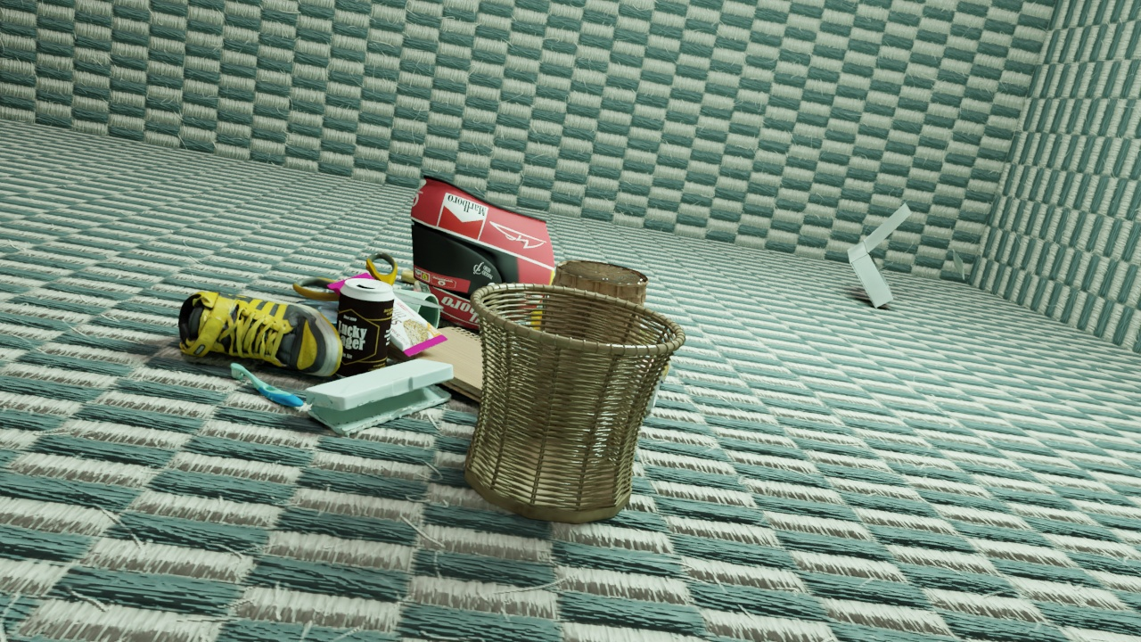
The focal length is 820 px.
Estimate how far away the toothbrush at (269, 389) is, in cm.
99.7
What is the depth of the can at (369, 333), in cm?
109.1
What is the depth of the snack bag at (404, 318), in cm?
116.6
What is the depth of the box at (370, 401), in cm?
101.0
